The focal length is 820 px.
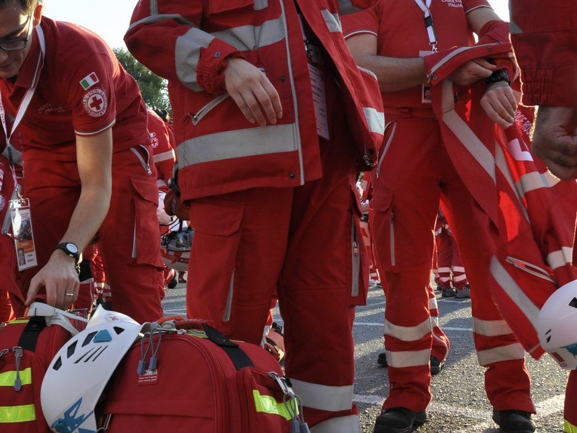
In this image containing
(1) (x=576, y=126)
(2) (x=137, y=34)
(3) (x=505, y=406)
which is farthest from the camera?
(3) (x=505, y=406)

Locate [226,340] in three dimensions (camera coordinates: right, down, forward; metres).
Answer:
(-0.16, 0.32, 2.16)

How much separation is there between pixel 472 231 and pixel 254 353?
221cm

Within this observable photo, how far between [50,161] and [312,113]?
1573 millimetres

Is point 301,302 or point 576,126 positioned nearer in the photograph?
point 576,126

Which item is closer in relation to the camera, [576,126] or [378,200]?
[576,126]

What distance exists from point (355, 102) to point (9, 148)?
5.50ft

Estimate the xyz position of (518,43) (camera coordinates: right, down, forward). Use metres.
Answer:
(0.55, -0.42, 2.04)

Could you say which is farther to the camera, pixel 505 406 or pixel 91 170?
pixel 505 406

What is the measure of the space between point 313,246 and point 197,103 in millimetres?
602

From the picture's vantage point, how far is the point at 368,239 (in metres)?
5.26

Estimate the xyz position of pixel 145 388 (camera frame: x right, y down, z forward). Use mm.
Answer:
(-361, 434, 2073)

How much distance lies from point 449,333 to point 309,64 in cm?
501

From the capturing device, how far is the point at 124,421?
2.07 metres

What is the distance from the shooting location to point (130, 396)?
2.09 m

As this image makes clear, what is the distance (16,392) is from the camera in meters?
2.32

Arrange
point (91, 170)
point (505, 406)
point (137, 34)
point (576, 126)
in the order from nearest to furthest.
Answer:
point (576, 126), point (137, 34), point (91, 170), point (505, 406)

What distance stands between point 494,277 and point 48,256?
6.50 ft

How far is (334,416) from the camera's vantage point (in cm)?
263

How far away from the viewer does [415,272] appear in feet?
13.3

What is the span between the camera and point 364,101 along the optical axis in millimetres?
2738

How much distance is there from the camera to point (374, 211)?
409 cm

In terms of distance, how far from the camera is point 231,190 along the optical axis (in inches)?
99.0
